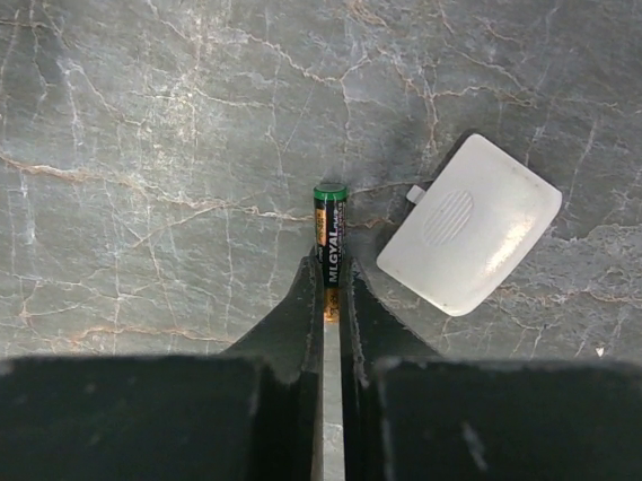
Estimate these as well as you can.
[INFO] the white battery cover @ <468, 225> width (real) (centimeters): 4.8
